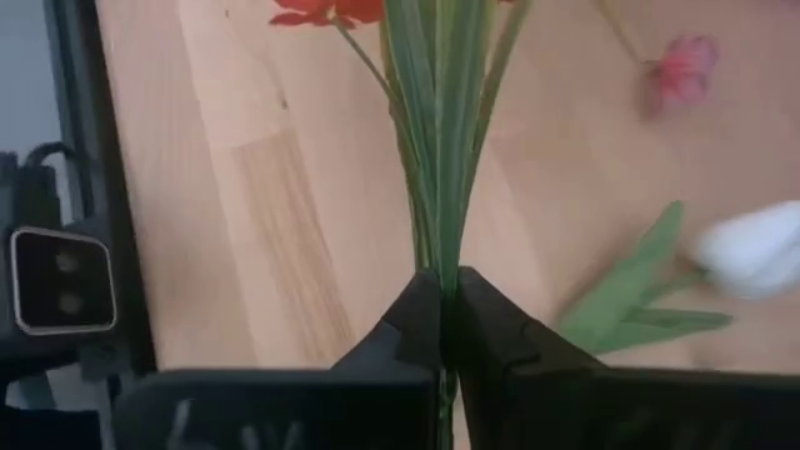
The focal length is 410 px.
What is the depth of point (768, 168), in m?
0.192
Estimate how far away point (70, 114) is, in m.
0.217
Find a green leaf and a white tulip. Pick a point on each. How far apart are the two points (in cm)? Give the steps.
Green leaf: at (651, 325), depth ≈ 17.9 cm
White tulip: at (745, 250), depth ≈ 15.6 cm
Offset in the image plane ≈ 4.1 cm
Depth offset = 17.9 - 15.6 = 2.3 cm
Total distance = √(offset in the image plane² + depth offset²) = √(4.1² + 2.3²) = 4.7 cm
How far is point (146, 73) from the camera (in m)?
0.223
